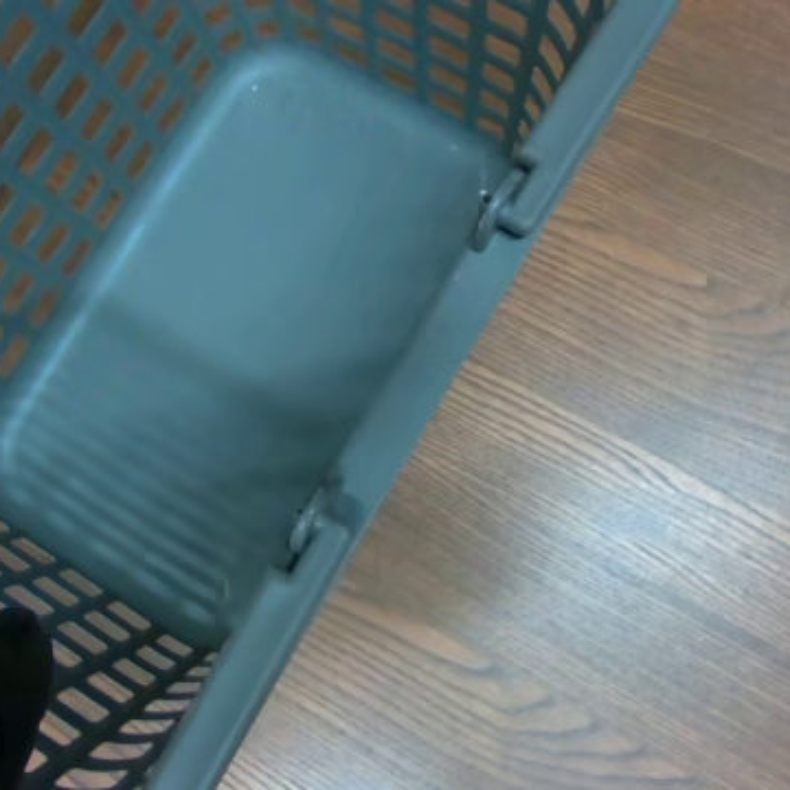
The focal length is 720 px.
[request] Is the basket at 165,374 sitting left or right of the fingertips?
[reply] left
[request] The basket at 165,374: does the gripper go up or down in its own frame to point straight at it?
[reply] down
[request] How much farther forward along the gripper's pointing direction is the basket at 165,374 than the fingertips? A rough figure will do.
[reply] 14 inches
